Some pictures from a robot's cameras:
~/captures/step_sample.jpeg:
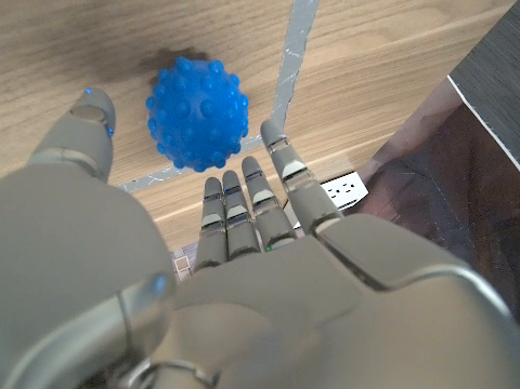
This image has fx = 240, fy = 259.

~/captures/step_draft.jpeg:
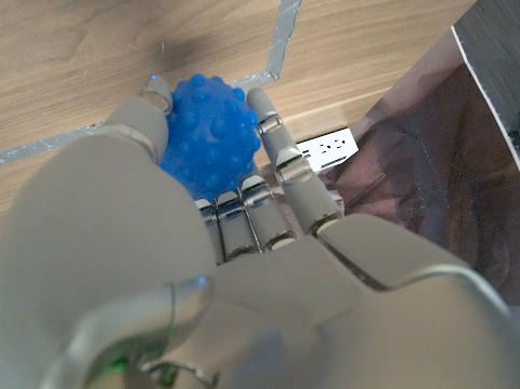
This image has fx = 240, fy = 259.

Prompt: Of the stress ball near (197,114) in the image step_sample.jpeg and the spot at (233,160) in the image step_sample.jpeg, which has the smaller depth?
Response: the stress ball near (197,114) in the image step_sample.jpeg

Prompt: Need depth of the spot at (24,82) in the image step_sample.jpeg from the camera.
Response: 114 mm

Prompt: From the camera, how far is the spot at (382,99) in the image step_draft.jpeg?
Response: 589 mm

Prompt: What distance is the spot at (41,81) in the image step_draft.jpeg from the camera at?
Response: 152 mm

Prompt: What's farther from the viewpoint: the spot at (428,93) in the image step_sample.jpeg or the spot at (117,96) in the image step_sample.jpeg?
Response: the spot at (428,93) in the image step_sample.jpeg

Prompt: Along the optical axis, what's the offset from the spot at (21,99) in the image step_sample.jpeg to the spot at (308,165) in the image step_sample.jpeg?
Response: 260 mm

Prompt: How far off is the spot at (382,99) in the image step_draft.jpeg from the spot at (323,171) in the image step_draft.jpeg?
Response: 203 mm

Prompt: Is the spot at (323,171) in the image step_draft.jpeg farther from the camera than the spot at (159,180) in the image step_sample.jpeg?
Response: yes

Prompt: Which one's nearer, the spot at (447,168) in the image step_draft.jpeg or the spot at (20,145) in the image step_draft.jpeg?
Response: the spot at (20,145) in the image step_draft.jpeg

